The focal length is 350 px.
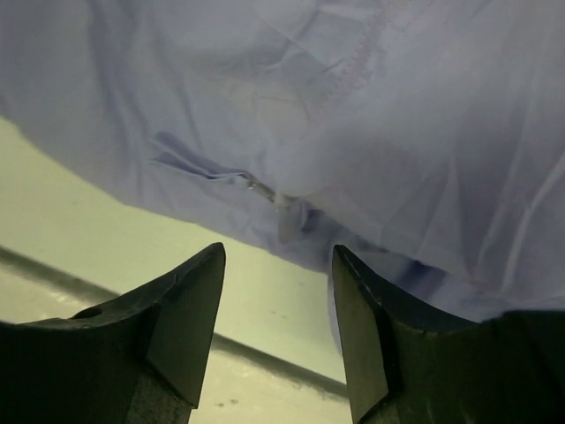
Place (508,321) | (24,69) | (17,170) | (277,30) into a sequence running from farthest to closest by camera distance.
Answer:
(17,170), (24,69), (277,30), (508,321)

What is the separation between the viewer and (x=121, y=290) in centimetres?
22.4

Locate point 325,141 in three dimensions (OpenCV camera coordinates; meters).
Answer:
(0.017, -0.033, 0.170)

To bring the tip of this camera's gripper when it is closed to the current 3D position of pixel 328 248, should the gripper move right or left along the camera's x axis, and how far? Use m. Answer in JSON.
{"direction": "right", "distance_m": 0.027}

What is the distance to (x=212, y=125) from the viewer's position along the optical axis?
0.176 meters

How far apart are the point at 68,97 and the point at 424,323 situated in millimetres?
196

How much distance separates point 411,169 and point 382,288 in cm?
8.9

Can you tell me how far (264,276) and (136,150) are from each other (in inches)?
3.87

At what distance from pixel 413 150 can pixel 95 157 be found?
16.6cm

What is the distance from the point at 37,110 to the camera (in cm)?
18.4

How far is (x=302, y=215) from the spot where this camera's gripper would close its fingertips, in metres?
0.043

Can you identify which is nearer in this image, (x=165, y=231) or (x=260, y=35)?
(x=260, y=35)

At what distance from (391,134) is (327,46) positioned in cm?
4.9

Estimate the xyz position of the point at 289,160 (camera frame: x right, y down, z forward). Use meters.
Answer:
(0.000, -0.025, 0.175)

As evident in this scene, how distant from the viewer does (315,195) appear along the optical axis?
0.573ft

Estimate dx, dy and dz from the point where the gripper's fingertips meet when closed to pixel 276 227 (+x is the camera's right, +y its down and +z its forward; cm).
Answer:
(-0.2, -0.9, 4.1)

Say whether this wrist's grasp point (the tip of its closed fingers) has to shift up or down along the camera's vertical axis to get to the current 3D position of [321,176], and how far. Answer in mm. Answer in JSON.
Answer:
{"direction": "up", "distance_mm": 35}

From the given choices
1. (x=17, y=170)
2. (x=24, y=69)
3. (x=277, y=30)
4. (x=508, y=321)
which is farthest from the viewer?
(x=17, y=170)

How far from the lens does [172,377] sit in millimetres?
90

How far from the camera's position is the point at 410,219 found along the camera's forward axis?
6.84 inches

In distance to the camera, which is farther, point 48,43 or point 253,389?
point 253,389

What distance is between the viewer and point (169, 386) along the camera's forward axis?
8.8 centimetres

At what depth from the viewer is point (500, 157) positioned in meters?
0.159

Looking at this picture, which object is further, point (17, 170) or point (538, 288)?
point (17, 170)

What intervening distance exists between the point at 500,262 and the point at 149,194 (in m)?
0.186

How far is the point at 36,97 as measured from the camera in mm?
181

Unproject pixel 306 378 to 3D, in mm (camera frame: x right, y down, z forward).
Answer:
(11, 111, 228)
